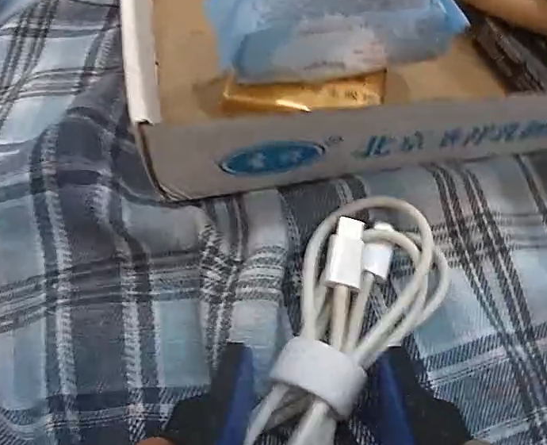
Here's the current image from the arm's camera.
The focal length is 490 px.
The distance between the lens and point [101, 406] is 11.9cm.
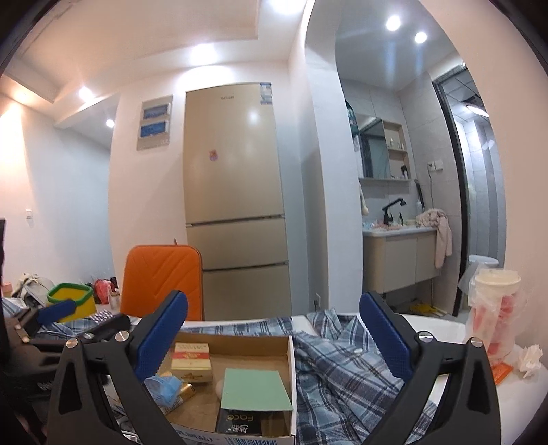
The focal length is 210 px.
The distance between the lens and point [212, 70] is 145.4cm.
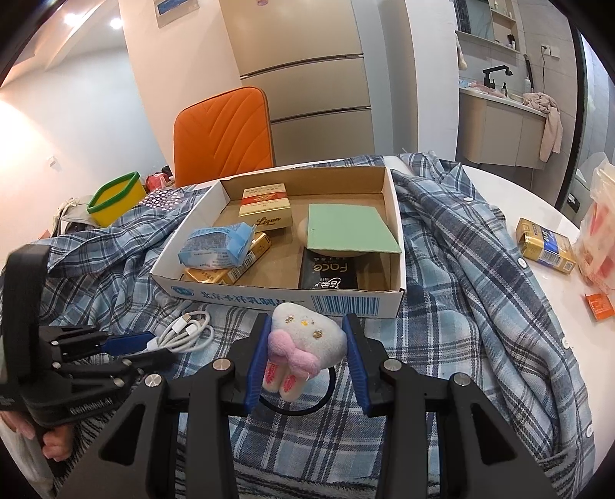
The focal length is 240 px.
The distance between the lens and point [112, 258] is 25.6cm.
